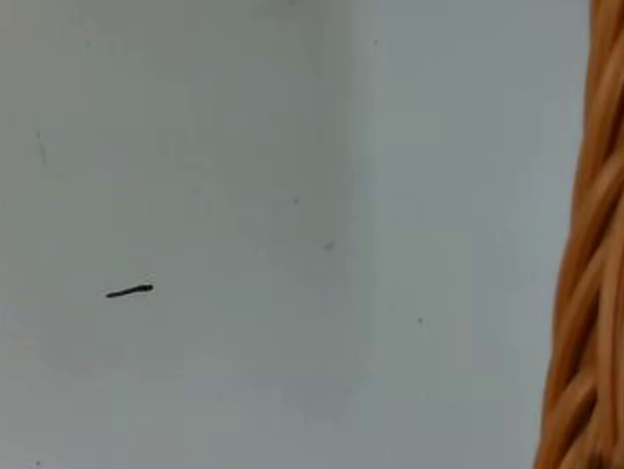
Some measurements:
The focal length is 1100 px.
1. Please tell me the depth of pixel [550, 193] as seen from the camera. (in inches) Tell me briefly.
The camera is 15.5 in from pixel [550, 193].
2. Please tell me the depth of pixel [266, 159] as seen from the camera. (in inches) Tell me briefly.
The camera is 13.2 in from pixel [266, 159].
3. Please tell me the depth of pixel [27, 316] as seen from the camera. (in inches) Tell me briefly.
The camera is 12.2 in from pixel [27, 316].
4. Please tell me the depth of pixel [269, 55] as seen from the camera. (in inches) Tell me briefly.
The camera is 13.0 in from pixel [269, 55].
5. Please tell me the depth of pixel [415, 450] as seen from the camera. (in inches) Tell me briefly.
The camera is 15.2 in from pixel [415, 450].
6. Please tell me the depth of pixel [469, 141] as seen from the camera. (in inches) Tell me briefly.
The camera is 14.6 in from pixel [469, 141].
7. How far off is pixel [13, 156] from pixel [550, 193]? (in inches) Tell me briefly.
It comes to 7.5 in.
